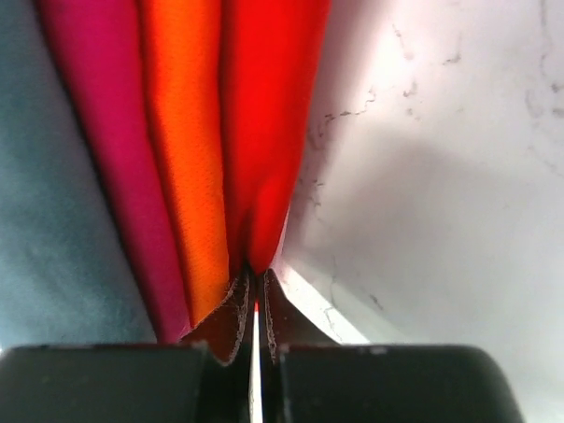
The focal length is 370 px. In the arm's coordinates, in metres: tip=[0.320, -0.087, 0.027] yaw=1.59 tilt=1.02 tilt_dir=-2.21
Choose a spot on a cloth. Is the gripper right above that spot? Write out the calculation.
Cloth: at (50, 279)
Going straight down, the gripper lands at: (258, 275)
Gap right in the image ≈ 0.002 m
Gap up in the image ≈ 0.022 m
Image right, in the arm's axes = (cos(yaw), sin(yaw)) = (cos(1.59), sin(1.59)) = (-0.019, 1.000)
Image up, in the arm's axes = (-sin(yaw), cos(yaw)) = (-1.000, -0.019)
Move = gap right × image right + gap up × image up = 0.002 × (-0.019, 1.000) + 0.022 × (-1.000, -0.019) = (-0.022, 0.002) m
Target = tip + move = (0.320, -0.087) + (-0.022, 0.002) = (0.298, -0.085) m
Distance to move = √((-0.022)² + 0.002²) = 0.022 m
Lined up (within 0.02 m)? 0.022 ≥ 0.02, so no
